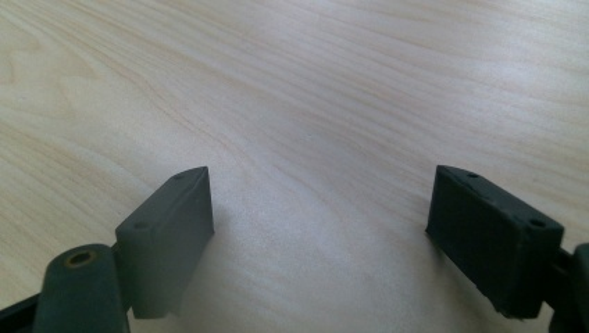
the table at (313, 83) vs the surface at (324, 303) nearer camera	surface at (324, 303)
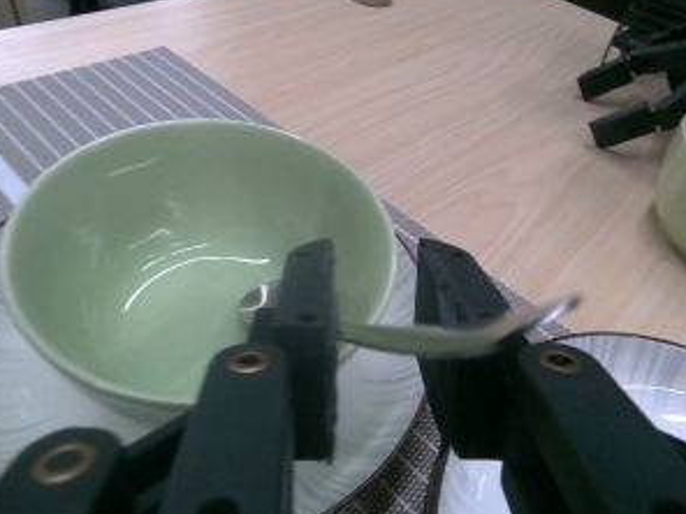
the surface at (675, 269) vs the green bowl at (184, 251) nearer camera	green bowl at (184, 251)
